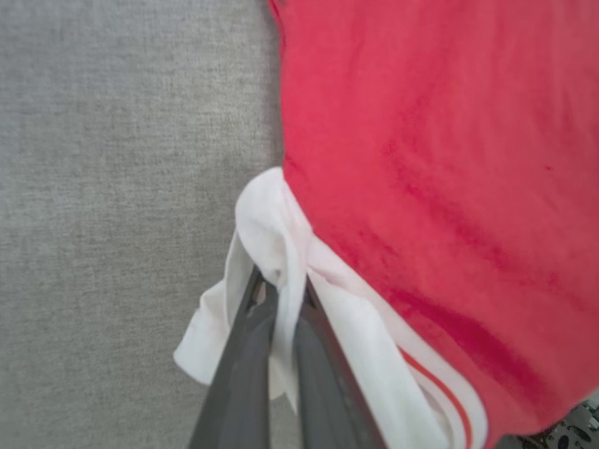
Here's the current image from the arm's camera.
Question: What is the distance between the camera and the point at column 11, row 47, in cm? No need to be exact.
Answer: 9

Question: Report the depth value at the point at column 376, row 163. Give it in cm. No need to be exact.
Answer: 12

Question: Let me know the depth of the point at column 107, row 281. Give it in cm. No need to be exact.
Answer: 10

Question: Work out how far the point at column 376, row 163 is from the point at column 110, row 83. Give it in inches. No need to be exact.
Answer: 4

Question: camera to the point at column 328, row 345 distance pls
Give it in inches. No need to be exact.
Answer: 3

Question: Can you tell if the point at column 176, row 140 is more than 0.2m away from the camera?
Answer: No.

